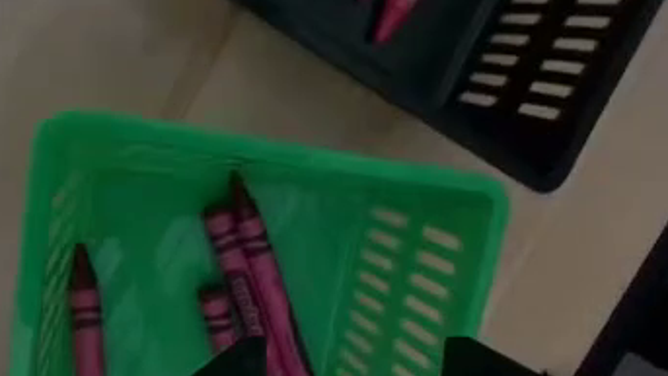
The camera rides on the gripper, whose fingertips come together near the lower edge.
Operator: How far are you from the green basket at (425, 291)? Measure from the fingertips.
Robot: 7.6 cm
